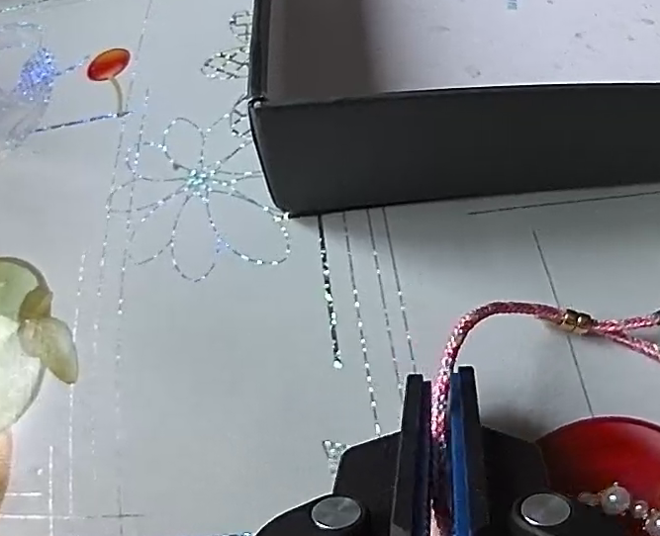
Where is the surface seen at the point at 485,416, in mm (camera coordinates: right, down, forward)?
(34, 33, 130)

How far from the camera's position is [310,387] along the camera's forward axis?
137 mm

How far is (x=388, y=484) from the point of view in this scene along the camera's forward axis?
0.297ft

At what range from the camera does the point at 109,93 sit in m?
0.19

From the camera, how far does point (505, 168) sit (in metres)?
0.15

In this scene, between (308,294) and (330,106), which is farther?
(308,294)

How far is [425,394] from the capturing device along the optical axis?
11.1 centimetres

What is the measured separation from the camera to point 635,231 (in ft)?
0.49

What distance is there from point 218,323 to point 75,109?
0.10 metres

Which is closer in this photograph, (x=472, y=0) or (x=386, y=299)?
(x=386, y=299)

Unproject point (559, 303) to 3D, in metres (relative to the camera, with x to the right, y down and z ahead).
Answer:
(0.056, 0.009, 0.142)

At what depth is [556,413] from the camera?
0.13 meters

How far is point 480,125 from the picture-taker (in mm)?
133

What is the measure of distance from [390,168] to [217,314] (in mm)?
55

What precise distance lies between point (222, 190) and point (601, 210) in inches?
4.16

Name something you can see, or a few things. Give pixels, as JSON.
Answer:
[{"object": "pink cord bracelet", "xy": [592, 327]}, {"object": "pearl string", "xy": [640, 509]}]

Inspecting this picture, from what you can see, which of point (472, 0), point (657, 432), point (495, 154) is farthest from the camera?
point (472, 0)

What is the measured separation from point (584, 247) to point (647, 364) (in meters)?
0.04
